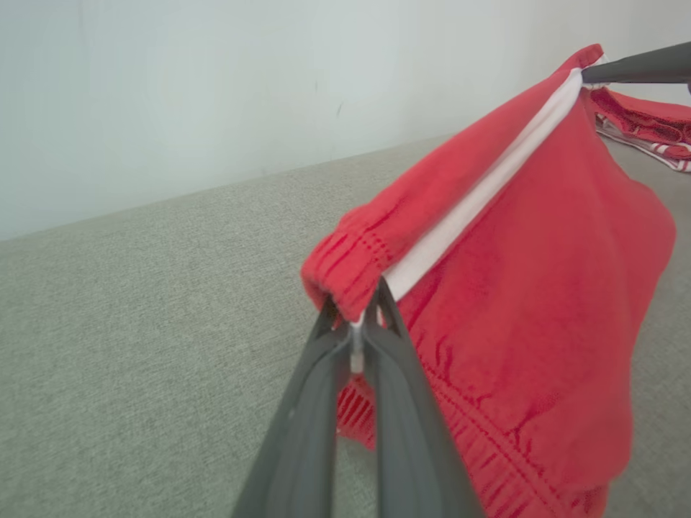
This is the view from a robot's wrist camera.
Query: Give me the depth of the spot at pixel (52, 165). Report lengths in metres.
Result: 0.376 m.
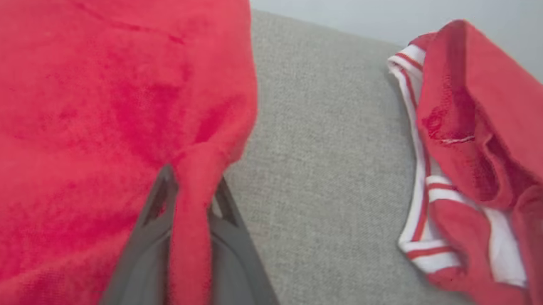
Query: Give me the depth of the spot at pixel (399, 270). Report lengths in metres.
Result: 0.166 m.
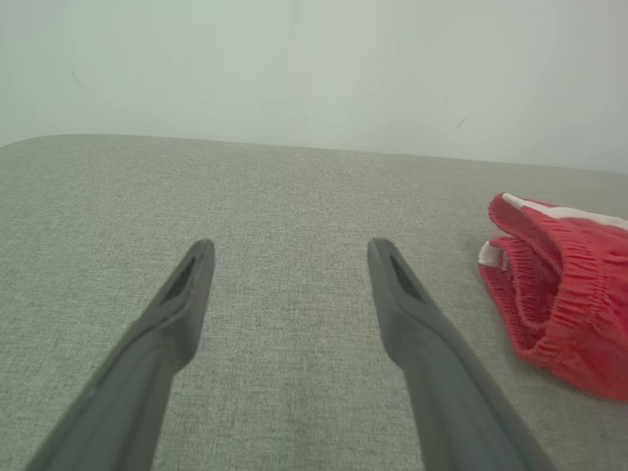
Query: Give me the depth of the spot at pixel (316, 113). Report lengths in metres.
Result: 0.585 m.
